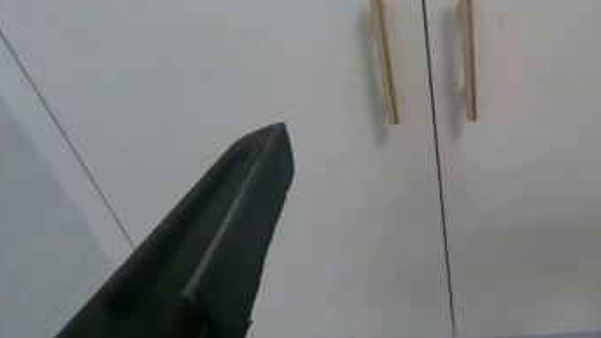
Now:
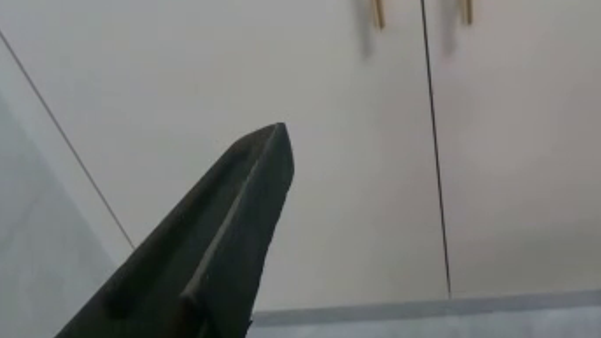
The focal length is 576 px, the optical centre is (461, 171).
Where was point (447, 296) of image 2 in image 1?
[450, 336]
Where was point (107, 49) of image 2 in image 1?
[148, 137]
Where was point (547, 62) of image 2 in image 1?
[543, 143]
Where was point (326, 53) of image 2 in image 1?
[345, 138]
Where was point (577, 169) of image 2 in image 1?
[571, 230]
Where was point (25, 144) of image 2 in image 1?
[71, 215]
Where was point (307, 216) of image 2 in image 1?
[324, 271]
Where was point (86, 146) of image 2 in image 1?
[126, 215]
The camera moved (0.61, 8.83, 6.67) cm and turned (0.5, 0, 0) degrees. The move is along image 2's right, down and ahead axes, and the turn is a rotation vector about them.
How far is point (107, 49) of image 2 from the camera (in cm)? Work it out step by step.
Same point in image 1: (148, 137)
Lens distortion: small
Corrected for the turn = (148, 137) rotated by (-0.5, 0, 0) degrees = (148, 142)
Parallax in y = 142 − 49 = 93 px
Pixels from centre = 142 − 171 = -29 px
Depth = (focal length × move down − pixels from centre × move ahead) / parallax = (576 × 8.83 − (-29) × 6.67) / 93 = (5086.08 − (-193.43)) / 93 = 5279.51 / 93 = 56.8 cm
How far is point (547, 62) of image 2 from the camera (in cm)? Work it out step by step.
Same point in image 1: (543, 143)
Lens distortion: small
Corrected for the turn = (543, 143) rotated by (-0.5, 0, 0) degrees = (543, 148)
Parallax in y = 148 − 62 = 86 px
Pixels from centre = 148 − 171 = -23 px
Depth = (focal length × move down − pixels from centre × move ahead) / parallax = (576 × 8.83 − (-23) × 6.67) / 86 = (5086.08 − (-153.41)) / 86 = 5239.49 / 86 = 60.9 cm
